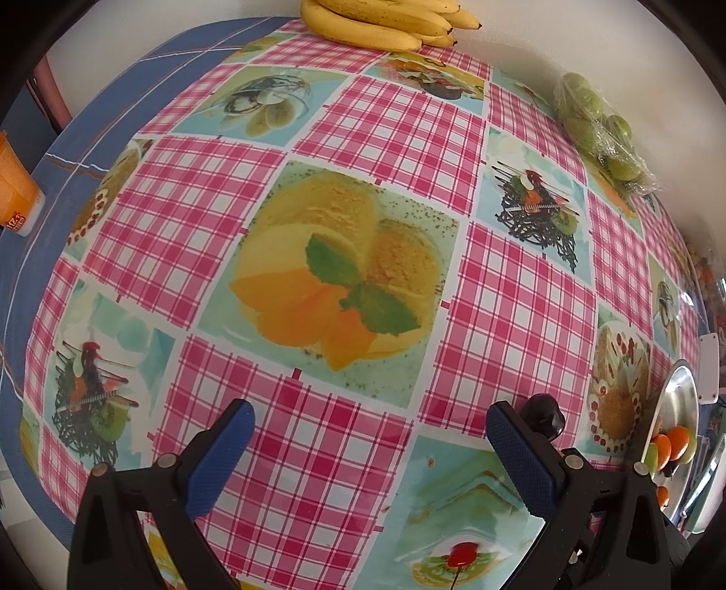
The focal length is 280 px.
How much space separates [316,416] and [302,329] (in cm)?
4.2

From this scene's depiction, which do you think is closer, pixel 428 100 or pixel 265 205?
pixel 265 205

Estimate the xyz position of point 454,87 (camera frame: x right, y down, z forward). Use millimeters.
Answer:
(86, -231, 195)

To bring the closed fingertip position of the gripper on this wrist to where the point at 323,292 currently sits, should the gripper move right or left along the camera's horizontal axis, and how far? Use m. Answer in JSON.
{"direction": "left", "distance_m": 0.021}

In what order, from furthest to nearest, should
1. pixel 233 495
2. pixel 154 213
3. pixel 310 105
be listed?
1. pixel 310 105
2. pixel 154 213
3. pixel 233 495

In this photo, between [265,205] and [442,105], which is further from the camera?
[442,105]

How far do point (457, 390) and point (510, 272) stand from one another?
0.080 metres

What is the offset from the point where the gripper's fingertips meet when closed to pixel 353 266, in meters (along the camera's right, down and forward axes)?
(-0.007, -0.062, 0.009)

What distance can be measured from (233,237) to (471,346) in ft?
0.463

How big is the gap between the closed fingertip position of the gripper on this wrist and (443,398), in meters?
0.038

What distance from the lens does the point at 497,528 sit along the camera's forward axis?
0.388 ft

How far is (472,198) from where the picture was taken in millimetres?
161

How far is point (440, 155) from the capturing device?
0.544ft

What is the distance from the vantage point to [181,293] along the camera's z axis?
12.4cm

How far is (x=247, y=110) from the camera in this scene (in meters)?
0.156

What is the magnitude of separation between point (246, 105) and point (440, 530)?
0.317 m

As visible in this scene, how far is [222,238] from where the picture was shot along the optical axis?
0.133m

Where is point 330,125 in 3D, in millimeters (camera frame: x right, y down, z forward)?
(-27, -137, 160)

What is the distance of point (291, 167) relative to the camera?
0.484ft

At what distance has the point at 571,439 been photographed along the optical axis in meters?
0.137

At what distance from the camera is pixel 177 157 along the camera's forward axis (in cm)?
14.0

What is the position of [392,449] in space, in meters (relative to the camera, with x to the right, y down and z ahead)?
(0.012, 0.062, 0.123)

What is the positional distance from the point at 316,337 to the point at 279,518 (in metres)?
0.094

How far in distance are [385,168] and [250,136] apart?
0.098 metres

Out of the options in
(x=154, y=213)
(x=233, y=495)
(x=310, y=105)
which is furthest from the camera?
(x=310, y=105)

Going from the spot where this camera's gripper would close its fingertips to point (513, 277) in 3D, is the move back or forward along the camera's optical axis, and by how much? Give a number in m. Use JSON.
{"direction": "forward", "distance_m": 0.022}

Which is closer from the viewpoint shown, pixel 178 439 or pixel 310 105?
pixel 178 439
